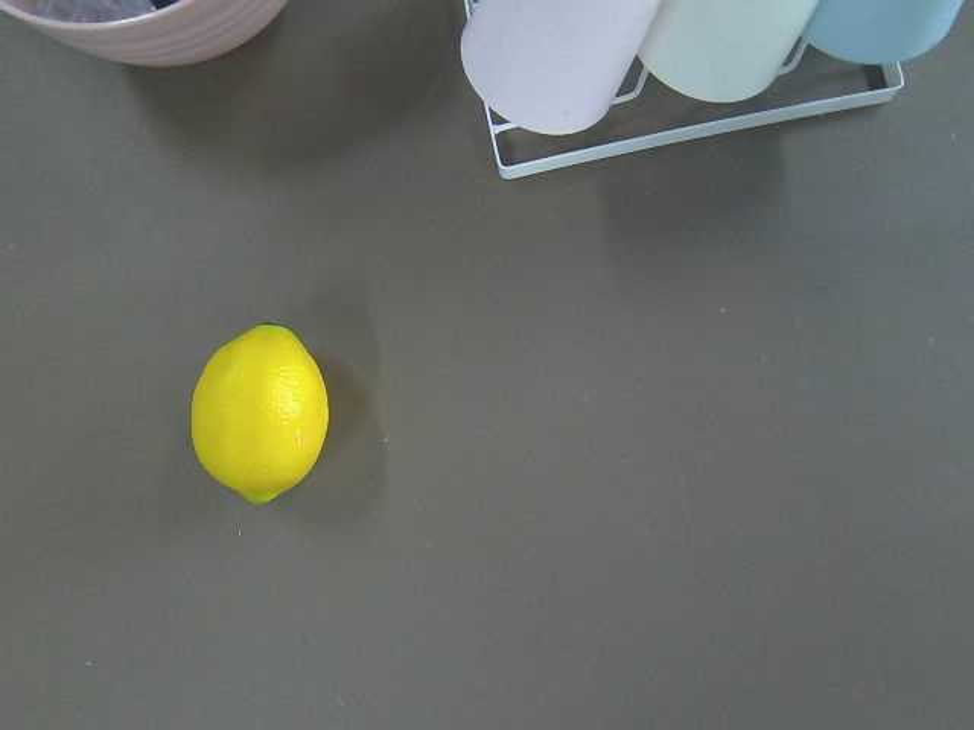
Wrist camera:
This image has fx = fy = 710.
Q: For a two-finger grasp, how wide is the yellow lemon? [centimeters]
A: 7.1 centimeters
